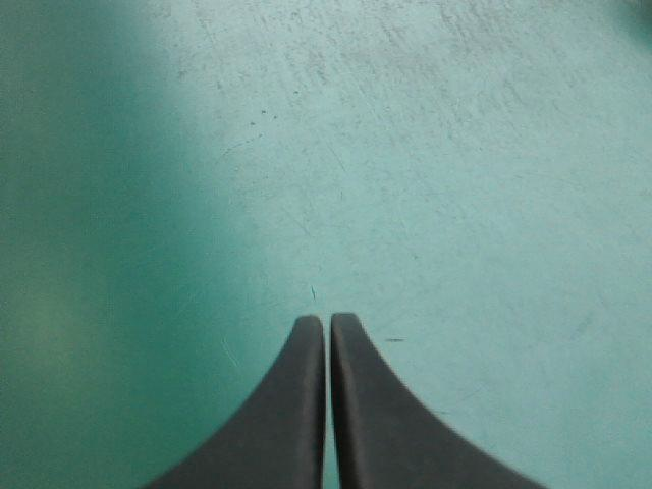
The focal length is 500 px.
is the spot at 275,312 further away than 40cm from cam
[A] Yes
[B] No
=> [B]
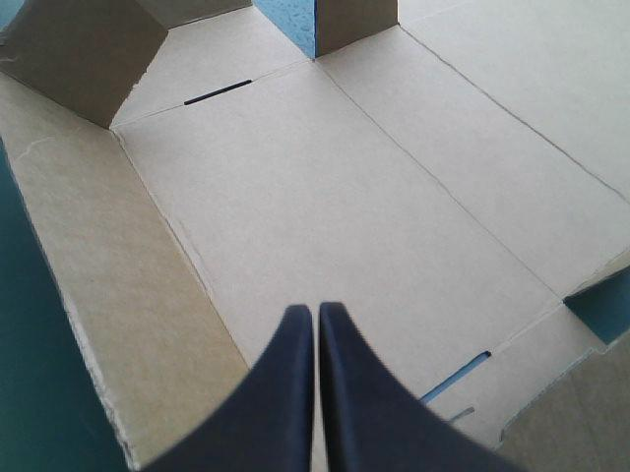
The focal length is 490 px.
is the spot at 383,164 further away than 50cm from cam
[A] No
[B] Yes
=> [A]
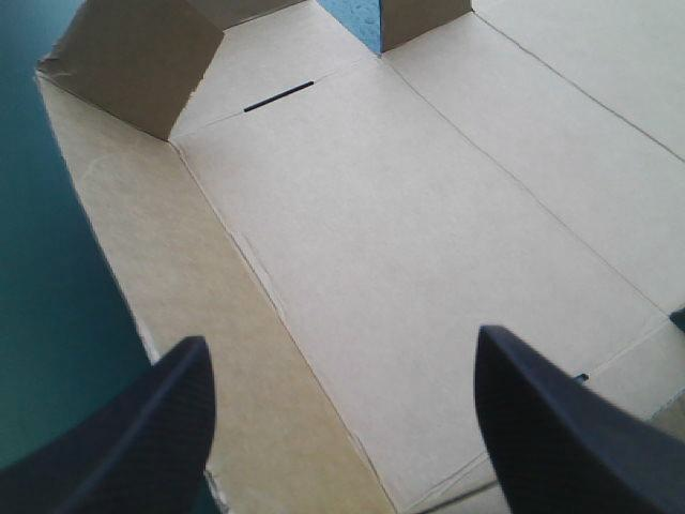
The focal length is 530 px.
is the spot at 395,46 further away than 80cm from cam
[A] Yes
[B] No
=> [B]
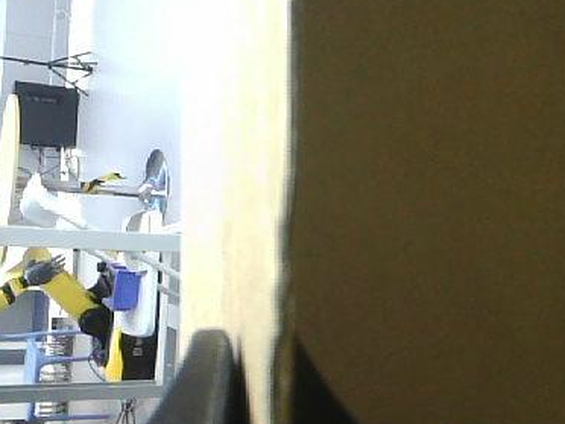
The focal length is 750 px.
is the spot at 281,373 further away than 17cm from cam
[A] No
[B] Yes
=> [A]
